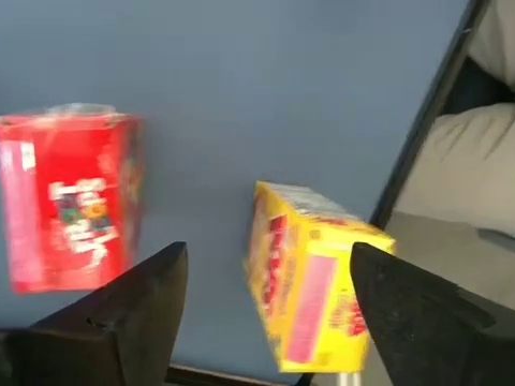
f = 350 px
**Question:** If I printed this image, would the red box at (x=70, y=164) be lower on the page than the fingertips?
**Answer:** No.

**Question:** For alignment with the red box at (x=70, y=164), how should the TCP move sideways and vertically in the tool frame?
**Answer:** 2.8 in left and 0.9 in up.

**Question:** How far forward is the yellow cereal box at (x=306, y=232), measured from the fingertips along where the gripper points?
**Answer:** Around 2.0 in to go.

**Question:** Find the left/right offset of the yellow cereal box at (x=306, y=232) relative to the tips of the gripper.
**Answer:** 0.8 in right.

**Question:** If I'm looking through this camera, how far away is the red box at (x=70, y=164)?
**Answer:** 4.9 in.

